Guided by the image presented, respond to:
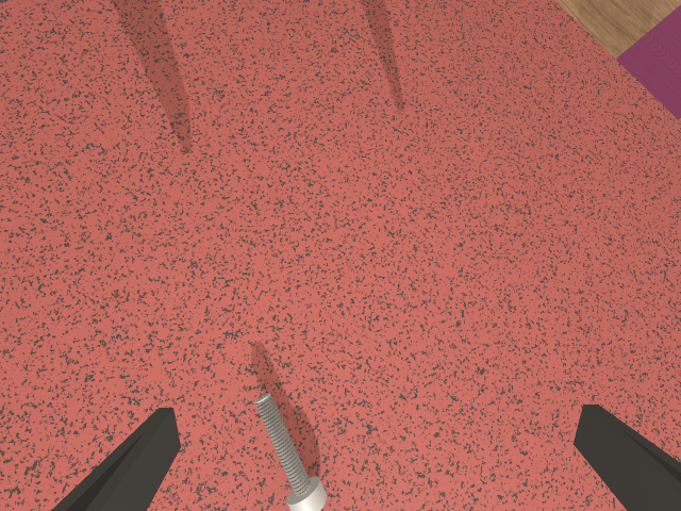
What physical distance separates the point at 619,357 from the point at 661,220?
91 mm

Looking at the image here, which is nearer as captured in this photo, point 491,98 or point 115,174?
point 115,174

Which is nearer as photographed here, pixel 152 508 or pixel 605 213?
pixel 152 508

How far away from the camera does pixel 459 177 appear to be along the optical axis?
0.18 meters

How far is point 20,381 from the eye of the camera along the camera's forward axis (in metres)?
0.13

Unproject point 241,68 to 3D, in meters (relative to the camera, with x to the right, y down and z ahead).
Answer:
(-0.057, -0.106, 0.177)

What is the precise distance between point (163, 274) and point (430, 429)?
0.486 feet

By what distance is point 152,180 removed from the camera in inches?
6.21

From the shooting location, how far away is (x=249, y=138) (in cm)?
16.9

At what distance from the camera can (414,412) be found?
15.0cm

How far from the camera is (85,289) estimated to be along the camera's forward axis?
14.3 cm

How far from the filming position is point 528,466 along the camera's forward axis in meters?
0.15

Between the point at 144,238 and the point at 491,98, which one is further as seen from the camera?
the point at 491,98

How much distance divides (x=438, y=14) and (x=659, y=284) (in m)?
0.21

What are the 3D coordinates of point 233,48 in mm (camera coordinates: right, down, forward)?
(-62, -119, 179)

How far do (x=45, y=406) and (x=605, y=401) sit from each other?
0.875 ft

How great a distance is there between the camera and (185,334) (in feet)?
0.47

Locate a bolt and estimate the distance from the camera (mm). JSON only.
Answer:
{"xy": [302, 487], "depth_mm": 128}
